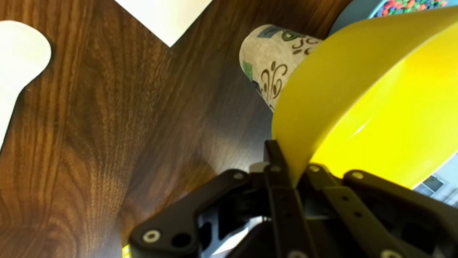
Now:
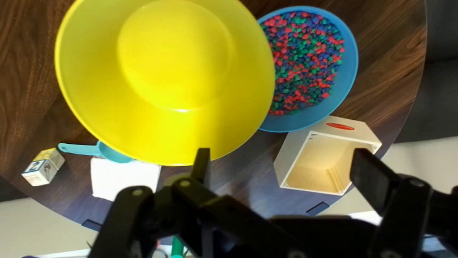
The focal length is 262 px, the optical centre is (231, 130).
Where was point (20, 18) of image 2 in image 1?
[64, 120]
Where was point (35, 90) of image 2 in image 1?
[101, 192]
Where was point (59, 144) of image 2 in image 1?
hidden
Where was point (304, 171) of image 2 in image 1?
hidden
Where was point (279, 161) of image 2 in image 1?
hidden
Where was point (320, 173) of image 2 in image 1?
hidden
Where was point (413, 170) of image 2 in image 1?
hidden
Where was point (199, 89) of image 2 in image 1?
[352, 116]
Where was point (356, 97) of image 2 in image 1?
hidden
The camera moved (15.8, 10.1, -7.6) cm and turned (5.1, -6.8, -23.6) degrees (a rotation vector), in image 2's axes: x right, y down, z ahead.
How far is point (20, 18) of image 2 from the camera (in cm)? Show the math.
Same point in image 1: (64, 120)
Lens distortion: small
With the camera's turn undone = (64, 120) rotated by (-5.1, 6.8, 23.6) degrees = (117, 87)
Disparity in x = 117 - 20 = 97 px
Pixels from centre = 117 - 231 = -114 px
Depth = (focal length * move right - pixels from centre * move ahead) / disparity = (262 * 15.8 - (-114) * (-7.6)) / 97 = (4139.6 - 866.4) / 97 = 3273.2 / 97 = 33.7 cm
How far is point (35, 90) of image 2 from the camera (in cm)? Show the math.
Same point in image 1: (101, 192)
Lens distortion: small
With the camera's turn undone = (101, 192) rotated by (-5.1, 6.8, 23.6) degrees = (118, 163)
Disparity in x = 118 - 35 = 83 px
Pixels from centre = 118 - 231 = -113 px
Depth = (focal length * move right - pixels from centre * move ahead) / disparity = (262 * 15.8 - (-113) * (-7.6)) / 83 = (4139.6 - 858.8) / 83 = 3280.8 / 83 = 39.5 cm
